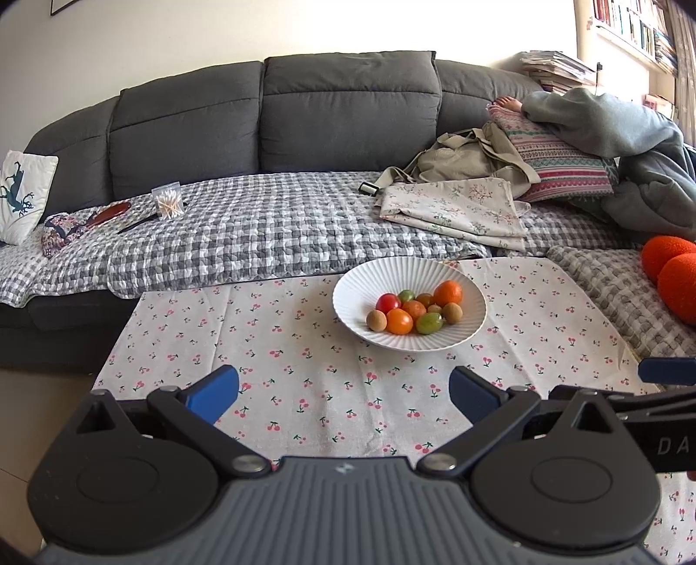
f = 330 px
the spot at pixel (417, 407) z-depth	344 mm
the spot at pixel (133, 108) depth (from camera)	868 mm
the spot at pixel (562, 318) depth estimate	430 mm
